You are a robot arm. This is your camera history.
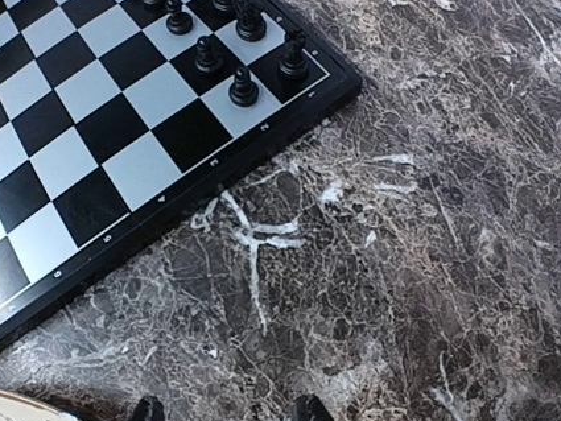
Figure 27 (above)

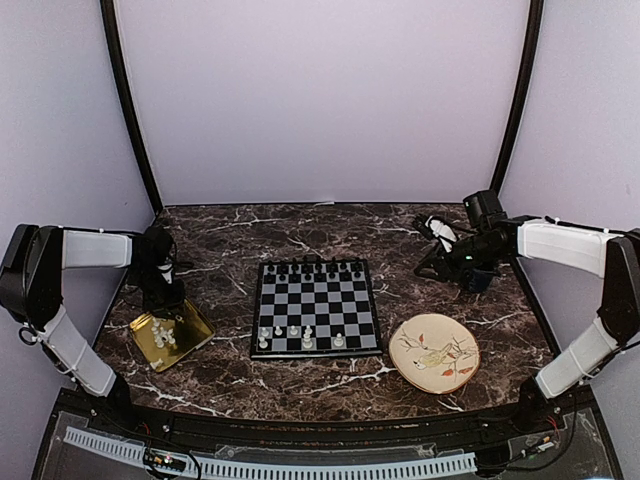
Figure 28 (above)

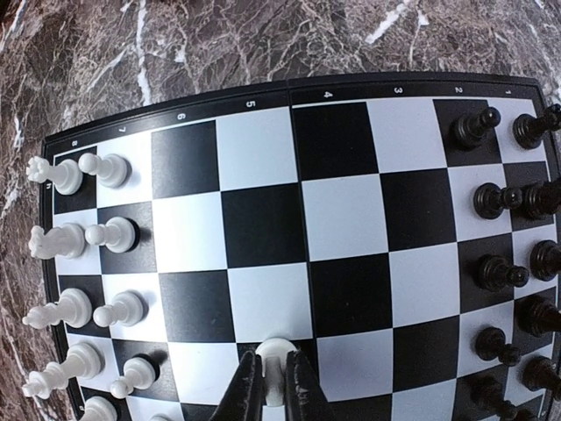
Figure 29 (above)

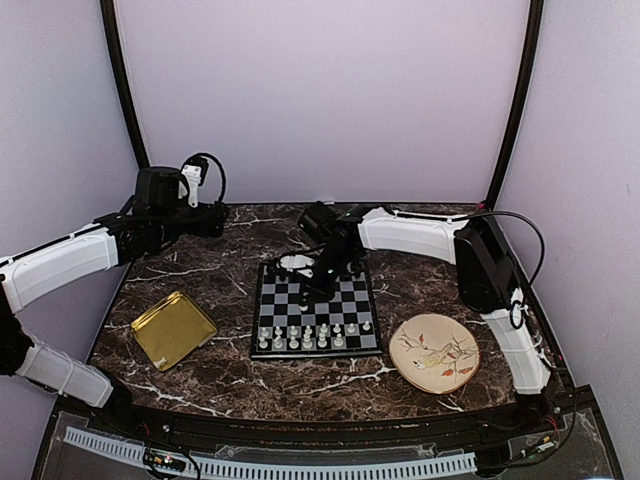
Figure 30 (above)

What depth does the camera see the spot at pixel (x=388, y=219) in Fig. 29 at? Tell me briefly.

4.5 inches from the camera.

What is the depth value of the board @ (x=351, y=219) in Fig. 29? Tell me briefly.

4.5 inches, roughly.

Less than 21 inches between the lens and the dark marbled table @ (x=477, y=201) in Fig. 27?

Yes.

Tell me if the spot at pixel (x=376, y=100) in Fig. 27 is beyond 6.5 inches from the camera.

Yes.

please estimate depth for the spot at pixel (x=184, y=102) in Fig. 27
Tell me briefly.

9.1 inches or so.

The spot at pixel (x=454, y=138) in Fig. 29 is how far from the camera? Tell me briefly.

I'd say 4.4 inches.

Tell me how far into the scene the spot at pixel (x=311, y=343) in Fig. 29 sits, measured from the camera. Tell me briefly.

It's roughly 4.4 inches from the lens.

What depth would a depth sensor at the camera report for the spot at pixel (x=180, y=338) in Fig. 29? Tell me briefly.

About 4.7 inches from the camera.

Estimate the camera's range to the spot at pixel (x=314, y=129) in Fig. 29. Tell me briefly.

Approximately 4.7 inches.

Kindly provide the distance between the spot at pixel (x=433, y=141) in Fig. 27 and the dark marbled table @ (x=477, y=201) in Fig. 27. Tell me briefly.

About 1.6 inches.

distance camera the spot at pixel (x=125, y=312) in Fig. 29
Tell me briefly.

4.4 inches or so.

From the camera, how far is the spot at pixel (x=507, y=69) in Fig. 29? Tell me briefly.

5.0 inches.

